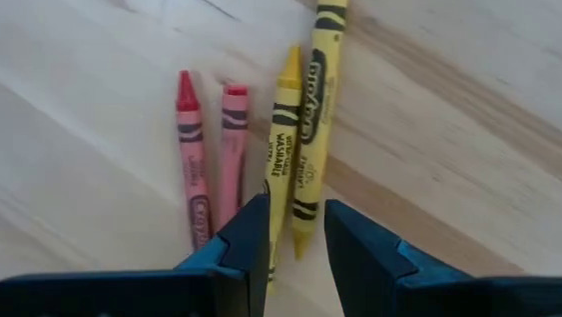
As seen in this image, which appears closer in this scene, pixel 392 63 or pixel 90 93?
pixel 392 63

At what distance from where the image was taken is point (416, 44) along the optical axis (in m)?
0.097

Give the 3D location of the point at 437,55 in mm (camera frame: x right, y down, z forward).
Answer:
(46, -31, 97)

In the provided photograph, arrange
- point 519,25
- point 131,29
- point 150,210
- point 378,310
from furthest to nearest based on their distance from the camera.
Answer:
point 150,210
point 131,29
point 519,25
point 378,310

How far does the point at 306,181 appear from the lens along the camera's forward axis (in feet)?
0.362

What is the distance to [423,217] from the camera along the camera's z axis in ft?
0.368

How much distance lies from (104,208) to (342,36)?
4.63 inches

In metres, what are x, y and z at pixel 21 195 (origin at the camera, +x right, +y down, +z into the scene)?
(-0.118, 0.017, 0.144)

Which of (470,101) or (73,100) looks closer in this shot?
(470,101)

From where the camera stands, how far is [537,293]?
0.037 meters

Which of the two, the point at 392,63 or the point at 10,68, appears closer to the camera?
the point at 392,63

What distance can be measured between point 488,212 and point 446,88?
0.144 feet

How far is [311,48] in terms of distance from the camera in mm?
98

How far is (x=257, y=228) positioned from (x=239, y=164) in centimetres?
3.8

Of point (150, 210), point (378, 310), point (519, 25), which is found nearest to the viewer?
point (378, 310)

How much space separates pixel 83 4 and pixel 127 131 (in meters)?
0.047

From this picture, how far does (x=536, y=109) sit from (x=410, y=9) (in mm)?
47

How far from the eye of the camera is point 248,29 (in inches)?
4.11

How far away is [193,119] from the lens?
0.366ft

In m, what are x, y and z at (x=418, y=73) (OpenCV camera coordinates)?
(0.042, -0.026, 0.099)

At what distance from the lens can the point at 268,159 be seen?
11.2 cm

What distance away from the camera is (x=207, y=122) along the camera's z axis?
11.6 centimetres

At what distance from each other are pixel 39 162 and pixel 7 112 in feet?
0.078
